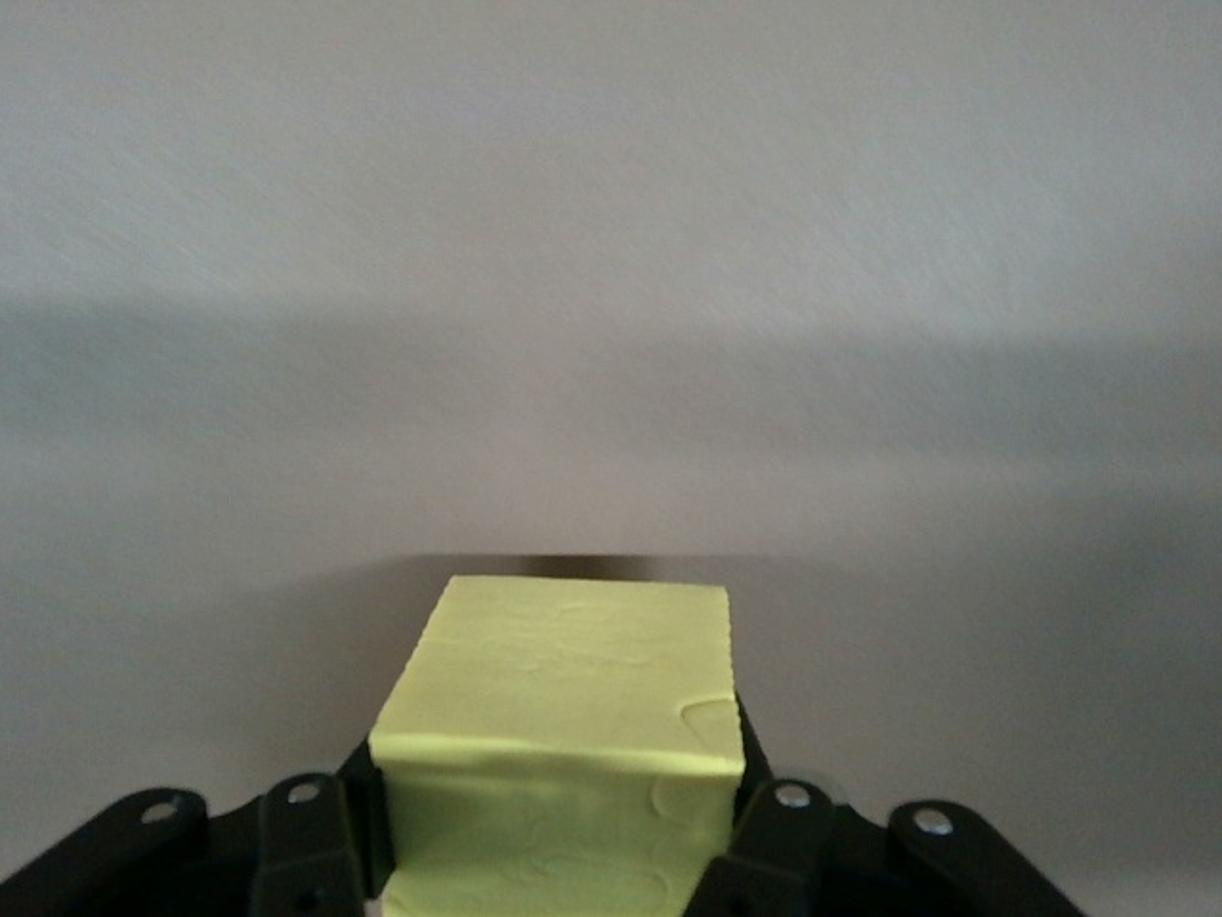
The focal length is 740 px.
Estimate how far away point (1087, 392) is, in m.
0.201
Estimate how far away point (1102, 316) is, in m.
0.197
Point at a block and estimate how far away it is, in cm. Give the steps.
Pixel: (558, 740)
Opposite edges: (371, 746), (741, 746)
Size in pixels = 741 - 371 = 370 px
True size ≈ 5.9 cm
Depth = focal length × true size / size in pixels = 740 × 5.9 / 370 = 11.8 cm
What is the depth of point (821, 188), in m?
0.184
